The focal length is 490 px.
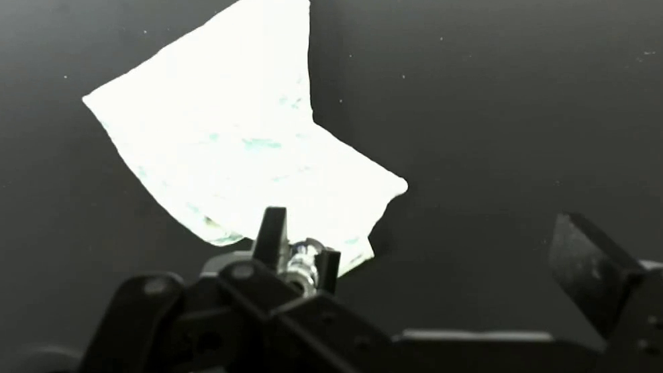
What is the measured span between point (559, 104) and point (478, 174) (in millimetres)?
72

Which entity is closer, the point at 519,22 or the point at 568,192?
the point at 519,22

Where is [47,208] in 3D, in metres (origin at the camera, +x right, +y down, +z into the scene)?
(-0.212, 0.016, 0.367)

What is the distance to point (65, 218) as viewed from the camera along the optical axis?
14.54 inches

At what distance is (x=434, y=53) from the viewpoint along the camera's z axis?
0.329 m

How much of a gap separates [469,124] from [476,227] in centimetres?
8.0

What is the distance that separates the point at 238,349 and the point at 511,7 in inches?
11.45

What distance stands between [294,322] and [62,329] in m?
0.385

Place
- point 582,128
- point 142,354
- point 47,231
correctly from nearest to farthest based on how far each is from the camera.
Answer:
1. point 142,354
2. point 582,128
3. point 47,231

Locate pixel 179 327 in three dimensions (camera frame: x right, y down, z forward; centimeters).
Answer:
(-3.3, 3.0, 10.7)

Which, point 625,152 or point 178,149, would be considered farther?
point 625,152

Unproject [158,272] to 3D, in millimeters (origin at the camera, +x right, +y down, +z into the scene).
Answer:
(-134, 66, 383)

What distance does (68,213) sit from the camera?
36.8 centimetres

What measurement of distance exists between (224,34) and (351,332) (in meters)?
0.254

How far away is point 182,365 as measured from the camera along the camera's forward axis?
0.113 metres

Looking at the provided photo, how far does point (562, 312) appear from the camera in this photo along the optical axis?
394 mm

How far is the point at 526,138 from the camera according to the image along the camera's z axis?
34.8 centimetres

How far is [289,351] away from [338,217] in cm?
24.4

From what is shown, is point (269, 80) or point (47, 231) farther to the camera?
point (47, 231)

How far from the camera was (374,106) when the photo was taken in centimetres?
34.1

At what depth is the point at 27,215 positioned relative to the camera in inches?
14.50

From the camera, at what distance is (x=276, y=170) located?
323 mm

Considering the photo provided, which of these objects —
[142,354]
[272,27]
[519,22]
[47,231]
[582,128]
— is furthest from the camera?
[47,231]
